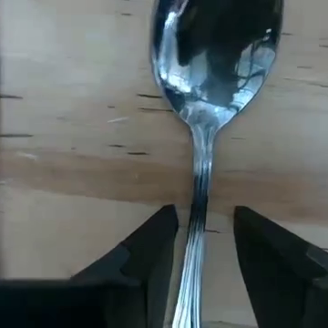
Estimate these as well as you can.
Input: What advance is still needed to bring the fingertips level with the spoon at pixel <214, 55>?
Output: ~0.9 cm.
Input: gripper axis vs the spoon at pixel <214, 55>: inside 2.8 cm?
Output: No.
